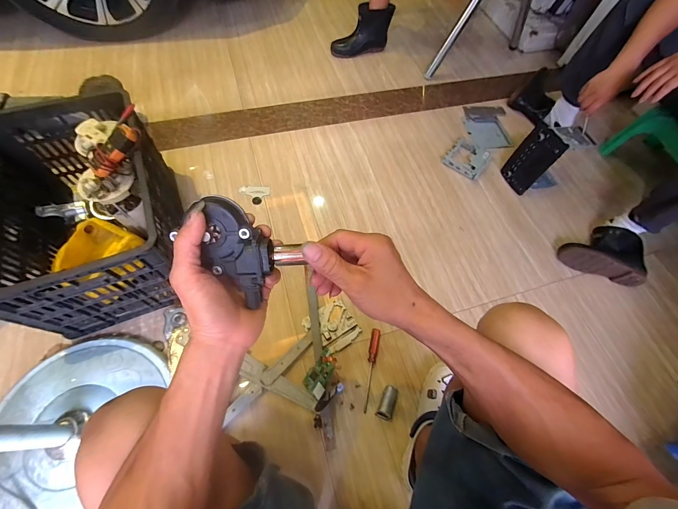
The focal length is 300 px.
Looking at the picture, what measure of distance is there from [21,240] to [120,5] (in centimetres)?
99.1

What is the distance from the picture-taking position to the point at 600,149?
3.243 ft

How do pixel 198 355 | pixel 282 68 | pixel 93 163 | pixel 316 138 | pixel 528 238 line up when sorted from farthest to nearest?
pixel 282 68
pixel 316 138
pixel 528 238
pixel 93 163
pixel 198 355

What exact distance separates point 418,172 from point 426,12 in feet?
2.901

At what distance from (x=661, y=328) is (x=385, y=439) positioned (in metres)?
0.784

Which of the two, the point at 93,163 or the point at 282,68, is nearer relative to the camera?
the point at 93,163

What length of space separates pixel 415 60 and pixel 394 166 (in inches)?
21.55

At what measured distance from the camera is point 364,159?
1.021 metres

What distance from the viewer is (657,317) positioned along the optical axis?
80.0cm

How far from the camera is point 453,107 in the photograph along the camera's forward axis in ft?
3.691

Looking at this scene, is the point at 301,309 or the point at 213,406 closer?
the point at 213,406

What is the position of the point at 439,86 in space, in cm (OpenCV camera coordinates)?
(39.6, -66.2, 118.4)

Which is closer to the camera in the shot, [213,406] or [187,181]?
[213,406]

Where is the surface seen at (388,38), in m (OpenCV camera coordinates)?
(0.208, -0.911, 1.266)

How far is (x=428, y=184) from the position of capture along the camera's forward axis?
985 mm

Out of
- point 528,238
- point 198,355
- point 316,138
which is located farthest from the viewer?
point 316,138

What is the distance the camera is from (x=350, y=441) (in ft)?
2.190

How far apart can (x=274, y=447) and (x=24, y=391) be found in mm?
530

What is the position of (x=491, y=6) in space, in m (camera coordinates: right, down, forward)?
(0.659, -1.071, 1.297)

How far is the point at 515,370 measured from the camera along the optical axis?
283 millimetres

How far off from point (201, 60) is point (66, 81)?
0.477 metres

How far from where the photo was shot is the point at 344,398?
0.702m

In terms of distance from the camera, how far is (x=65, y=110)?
2.294ft
